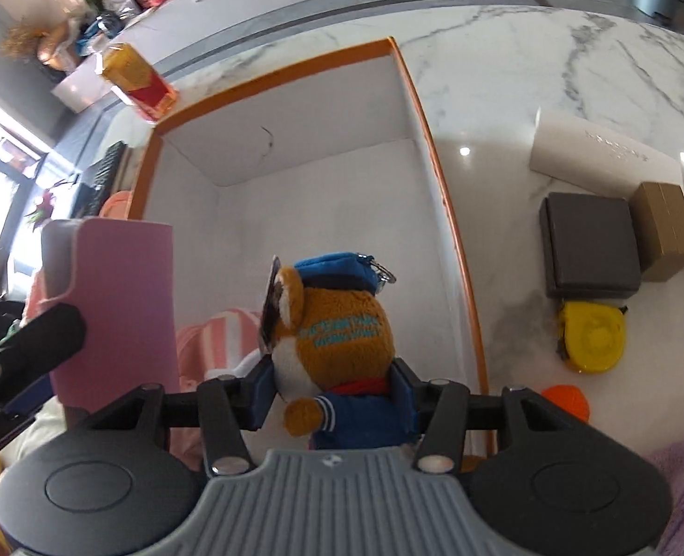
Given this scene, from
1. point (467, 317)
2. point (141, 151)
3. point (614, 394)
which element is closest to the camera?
point (467, 317)

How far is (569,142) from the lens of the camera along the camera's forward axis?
0.231 meters

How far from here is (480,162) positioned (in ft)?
0.924

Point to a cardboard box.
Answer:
(664, 236)

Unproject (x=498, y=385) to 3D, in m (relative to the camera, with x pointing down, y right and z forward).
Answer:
(0.075, 0.111, 0.221)

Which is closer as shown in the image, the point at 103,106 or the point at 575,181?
the point at 575,181

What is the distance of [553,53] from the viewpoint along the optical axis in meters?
0.301

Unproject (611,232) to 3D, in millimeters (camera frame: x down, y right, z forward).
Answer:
(-33, 194, 195)

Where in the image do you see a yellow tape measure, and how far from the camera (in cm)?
(592, 335), 19.2 cm

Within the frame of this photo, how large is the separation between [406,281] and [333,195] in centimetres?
10.5

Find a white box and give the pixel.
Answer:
[606, 161]

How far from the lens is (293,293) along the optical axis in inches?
4.70

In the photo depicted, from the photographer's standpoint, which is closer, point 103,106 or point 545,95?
point 545,95

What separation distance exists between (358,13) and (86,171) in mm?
1187

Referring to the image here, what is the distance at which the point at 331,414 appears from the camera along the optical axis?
0.365 feet

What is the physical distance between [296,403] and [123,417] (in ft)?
0.185

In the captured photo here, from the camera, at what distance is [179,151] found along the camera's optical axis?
28.3cm

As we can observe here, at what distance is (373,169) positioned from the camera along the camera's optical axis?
0.304 metres

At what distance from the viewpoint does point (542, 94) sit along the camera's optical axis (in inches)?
11.30

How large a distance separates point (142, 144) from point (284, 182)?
316 mm

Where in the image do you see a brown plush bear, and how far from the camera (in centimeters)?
(340, 335), 12.0 centimeters

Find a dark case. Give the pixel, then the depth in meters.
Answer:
(592, 247), 0.198 meters
